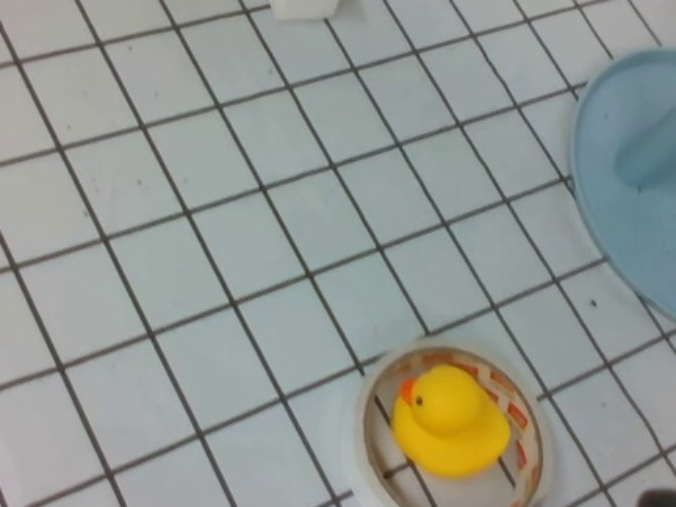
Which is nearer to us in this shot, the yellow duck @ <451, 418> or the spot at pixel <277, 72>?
the yellow duck @ <451, 418>
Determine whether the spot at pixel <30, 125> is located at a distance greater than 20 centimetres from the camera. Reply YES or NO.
YES
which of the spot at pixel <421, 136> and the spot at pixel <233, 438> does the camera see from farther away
the spot at pixel <421, 136>
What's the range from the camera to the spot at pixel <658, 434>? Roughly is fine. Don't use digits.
forty-three centimetres
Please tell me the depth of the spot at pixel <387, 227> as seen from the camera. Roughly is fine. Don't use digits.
forty-three centimetres
